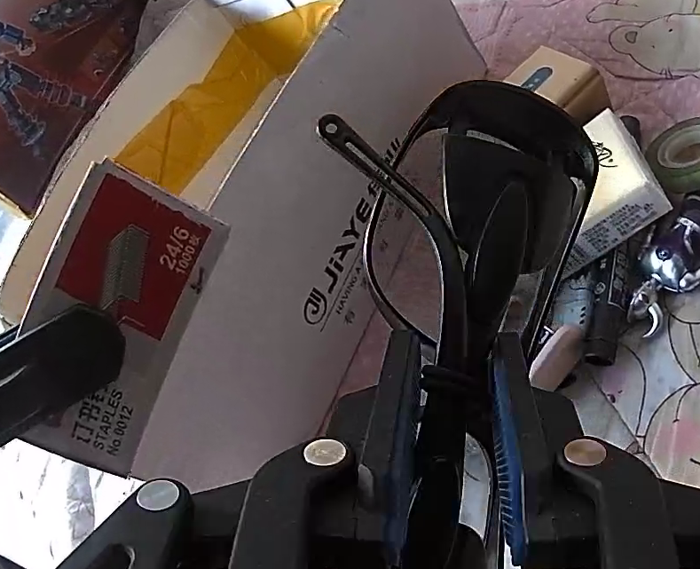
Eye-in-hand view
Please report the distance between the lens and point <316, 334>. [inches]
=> Close to 11 in.
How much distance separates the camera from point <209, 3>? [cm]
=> Close to 40 cm.
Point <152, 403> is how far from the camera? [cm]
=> Approximately 13 cm.
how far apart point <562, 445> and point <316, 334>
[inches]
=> Close to 8 in.
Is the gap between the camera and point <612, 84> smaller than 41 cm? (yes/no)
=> Yes
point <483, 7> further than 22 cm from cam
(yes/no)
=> Yes
